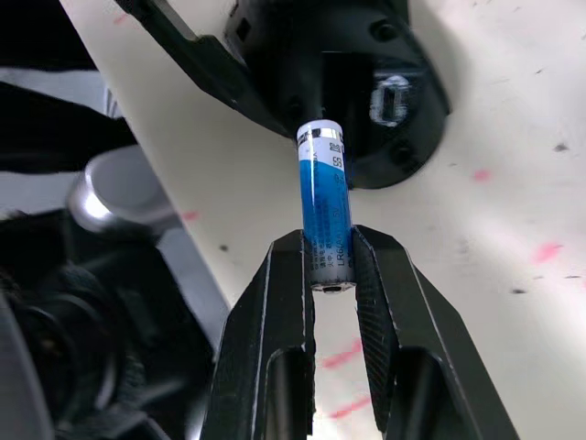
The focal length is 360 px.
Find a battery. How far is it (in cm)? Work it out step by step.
Pixel: (324, 202)
Endpoints: (302, 207), (349, 204)
Size in the image = sqrt((349 - 302)^2 + (207 - 204)^2) = 47 px
True size: about 1.3 cm
Depth = focal length * true size / size in the image = 360 * 1.3 / 47 = 10.0 cm
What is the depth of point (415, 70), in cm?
12.0
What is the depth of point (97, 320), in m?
0.246
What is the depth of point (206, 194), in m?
0.176
